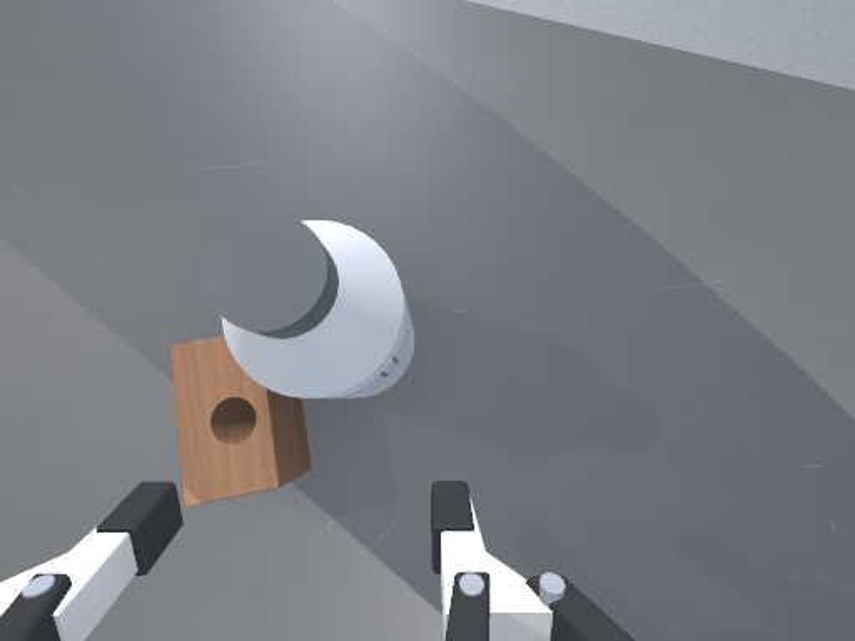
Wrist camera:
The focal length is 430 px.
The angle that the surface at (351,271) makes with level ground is 56 deg.
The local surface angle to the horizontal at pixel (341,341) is 56 deg.
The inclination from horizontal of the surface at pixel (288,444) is 90 deg.
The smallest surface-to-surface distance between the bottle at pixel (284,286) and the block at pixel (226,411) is 0.2 inches.
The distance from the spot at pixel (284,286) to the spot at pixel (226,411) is 4.7 inches.
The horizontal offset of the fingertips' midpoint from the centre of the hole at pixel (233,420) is 2.1 inches.
